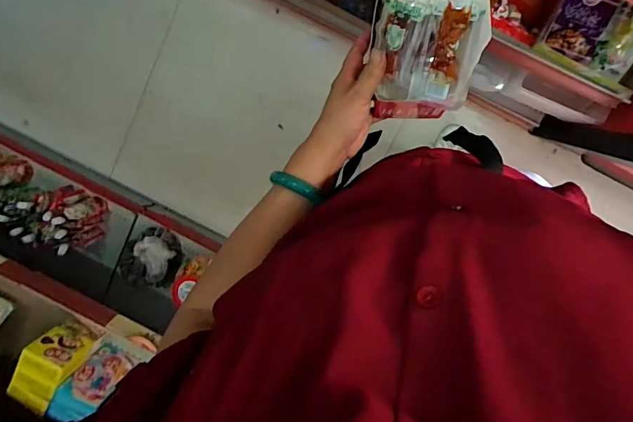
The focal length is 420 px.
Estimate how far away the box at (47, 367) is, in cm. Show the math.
Opposite edges: (79, 322), (18, 402)
True span: about 20.1 cm
Span in pixels = sqrt((79 - 18)^2 + (402 - 322)^2) = 101 px
Depth = focal length * true span / span in pixels = 420 * 20.1 / 101 = 83.6 cm
